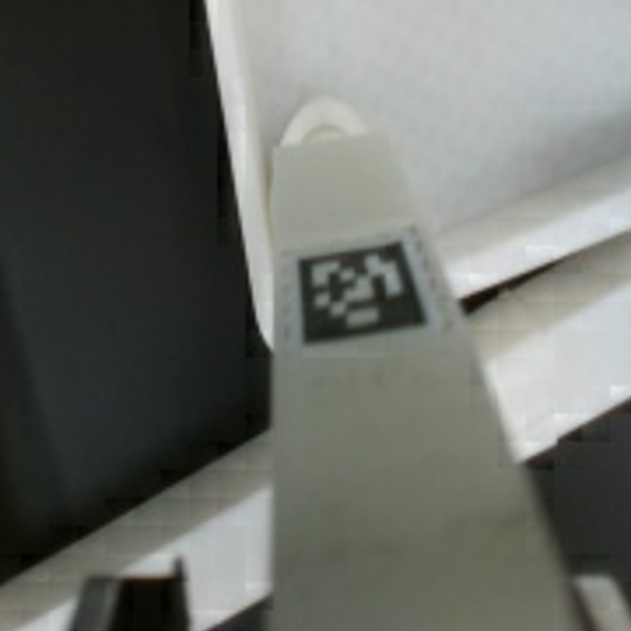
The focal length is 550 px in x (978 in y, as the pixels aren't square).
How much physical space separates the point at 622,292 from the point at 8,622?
0.209 meters

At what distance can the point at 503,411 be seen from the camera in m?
0.172

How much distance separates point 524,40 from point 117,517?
0.174m

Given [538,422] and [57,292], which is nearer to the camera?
[538,422]

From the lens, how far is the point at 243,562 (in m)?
0.180

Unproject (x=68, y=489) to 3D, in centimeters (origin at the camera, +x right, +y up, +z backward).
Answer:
(-9.4, -3.7, -20.9)

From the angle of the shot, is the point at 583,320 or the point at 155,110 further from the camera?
the point at 155,110

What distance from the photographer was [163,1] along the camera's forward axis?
7.29 inches

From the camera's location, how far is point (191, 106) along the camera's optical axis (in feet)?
0.623

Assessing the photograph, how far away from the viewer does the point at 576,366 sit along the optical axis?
17.1 cm

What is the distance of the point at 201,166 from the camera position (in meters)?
0.193

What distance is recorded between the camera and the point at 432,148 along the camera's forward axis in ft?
0.614

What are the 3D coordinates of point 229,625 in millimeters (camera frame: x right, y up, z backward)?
(-34, -69, -218)

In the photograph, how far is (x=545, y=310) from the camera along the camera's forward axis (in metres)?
0.172

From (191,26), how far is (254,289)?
2.28 inches

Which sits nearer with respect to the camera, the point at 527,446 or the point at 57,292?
the point at 527,446

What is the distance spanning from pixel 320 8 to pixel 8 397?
0.139 metres

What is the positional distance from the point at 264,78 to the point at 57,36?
0.071 meters

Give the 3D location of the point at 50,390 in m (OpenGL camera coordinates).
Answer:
(-0.098, -0.016, -0.204)

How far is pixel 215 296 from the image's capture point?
19.9 centimetres

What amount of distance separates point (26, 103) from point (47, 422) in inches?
2.57
